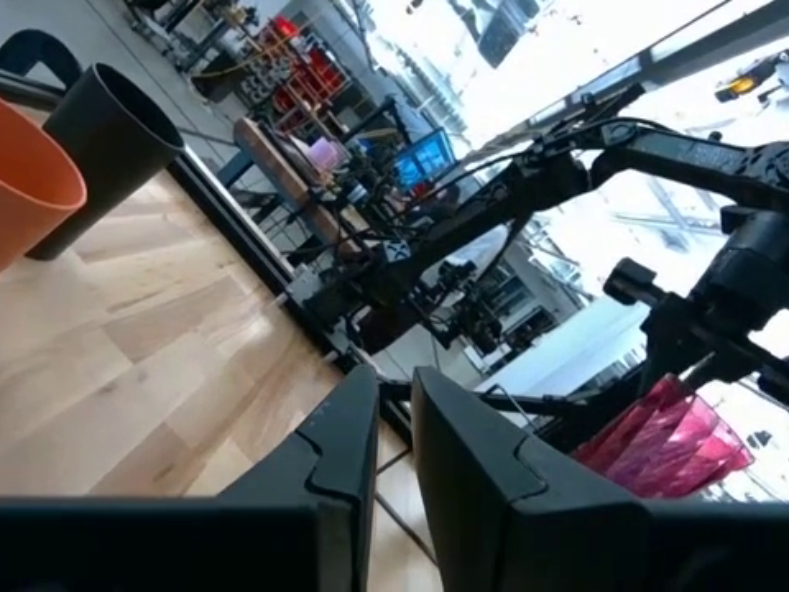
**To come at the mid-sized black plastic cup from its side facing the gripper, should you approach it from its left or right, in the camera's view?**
right

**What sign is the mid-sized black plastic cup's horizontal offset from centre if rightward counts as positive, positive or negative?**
negative

